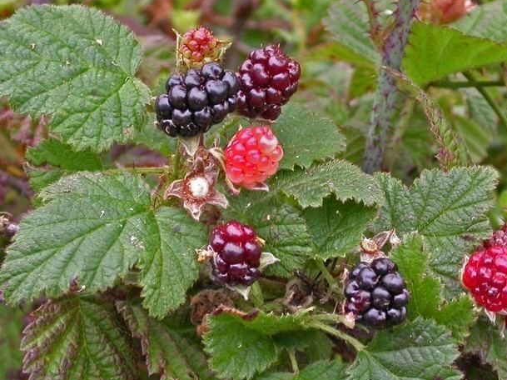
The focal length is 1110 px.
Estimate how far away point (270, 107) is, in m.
0.231
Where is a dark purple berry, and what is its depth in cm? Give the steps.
Location: (267, 82)
Endpoints: (255, 117), (279, 47)
Span in the image = √((279 − 255)² + (117 − 47)²) = 74 px
Real span ≈ 1.5 cm
Distance = focal length × real span / span in the image = 1110 × 1.5 / 74 = 22.5 cm
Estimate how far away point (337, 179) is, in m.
0.232
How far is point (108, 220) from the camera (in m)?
0.224
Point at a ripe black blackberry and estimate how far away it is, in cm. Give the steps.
Location: (196, 100)
Endpoints: (159, 123), (236, 77)
Span in the image = √((236 − 159)² + (123 − 77)²) = 90 px
Real span ≈ 1.8 cm
Distance = focal length × real span / span in the image = 1110 × 1.8 / 90 = 22.2 cm
